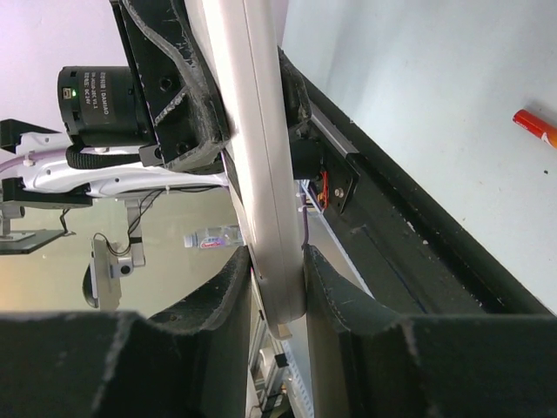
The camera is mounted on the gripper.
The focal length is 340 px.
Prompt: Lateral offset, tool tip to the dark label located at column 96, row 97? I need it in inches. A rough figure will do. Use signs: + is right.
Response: -5

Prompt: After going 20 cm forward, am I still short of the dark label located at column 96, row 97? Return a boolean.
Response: False

